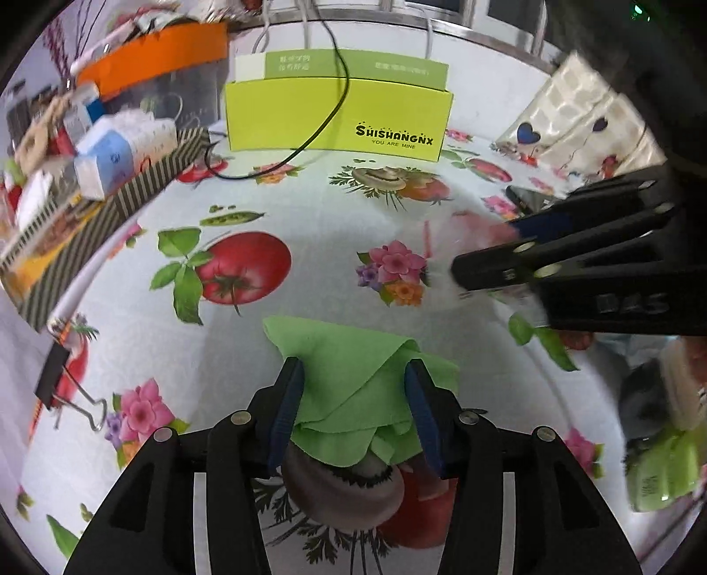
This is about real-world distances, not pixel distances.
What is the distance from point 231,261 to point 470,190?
0.815 feet

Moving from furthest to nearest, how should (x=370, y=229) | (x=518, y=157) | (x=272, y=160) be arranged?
1. (x=518, y=157)
2. (x=272, y=160)
3. (x=370, y=229)

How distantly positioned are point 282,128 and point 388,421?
318mm

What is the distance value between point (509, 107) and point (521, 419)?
0.513m

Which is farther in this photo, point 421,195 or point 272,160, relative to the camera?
point 272,160

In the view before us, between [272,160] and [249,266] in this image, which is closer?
[249,266]

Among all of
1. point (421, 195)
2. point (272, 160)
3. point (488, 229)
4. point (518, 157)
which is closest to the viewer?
point (488, 229)

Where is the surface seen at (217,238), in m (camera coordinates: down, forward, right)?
(-0.044, 0.184, -0.101)

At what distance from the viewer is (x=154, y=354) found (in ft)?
0.405

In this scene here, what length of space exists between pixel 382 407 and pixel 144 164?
1.042 ft

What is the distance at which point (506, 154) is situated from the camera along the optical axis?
1.286 feet

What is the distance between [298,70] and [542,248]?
0.297m

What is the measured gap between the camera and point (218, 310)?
14.6 centimetres

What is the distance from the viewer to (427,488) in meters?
0.096

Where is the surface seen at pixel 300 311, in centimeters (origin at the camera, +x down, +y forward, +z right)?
(0.8, 15.0, -2.8)

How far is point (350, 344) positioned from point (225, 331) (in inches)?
2.77

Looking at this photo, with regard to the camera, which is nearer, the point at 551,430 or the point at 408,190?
the point at 551,430

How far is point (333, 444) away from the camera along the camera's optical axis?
0.339ft

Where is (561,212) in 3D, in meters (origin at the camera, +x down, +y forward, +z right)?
(-0.043, 0.102, 0.106)

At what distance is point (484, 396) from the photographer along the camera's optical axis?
12.4cm

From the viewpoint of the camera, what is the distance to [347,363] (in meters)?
0.120

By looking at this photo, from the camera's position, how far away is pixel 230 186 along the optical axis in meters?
0.231

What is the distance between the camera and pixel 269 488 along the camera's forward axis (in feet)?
0.302
